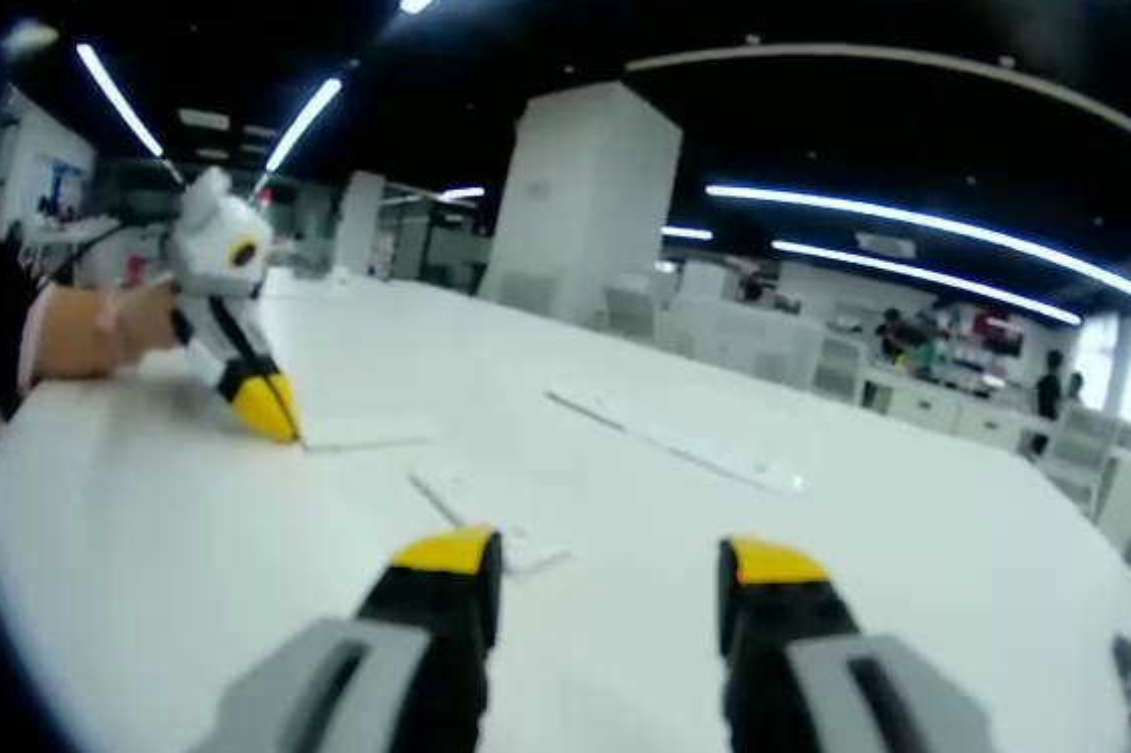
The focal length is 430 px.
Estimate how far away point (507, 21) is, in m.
2.38
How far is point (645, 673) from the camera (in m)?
0.12
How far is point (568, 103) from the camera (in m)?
3.17
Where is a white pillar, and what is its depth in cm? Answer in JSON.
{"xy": [594, 158], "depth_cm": 297.2}
